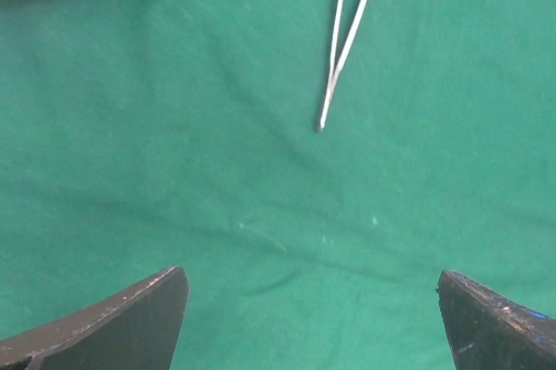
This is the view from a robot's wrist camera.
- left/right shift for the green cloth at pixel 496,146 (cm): right 12.1
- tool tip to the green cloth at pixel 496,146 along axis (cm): 14.4
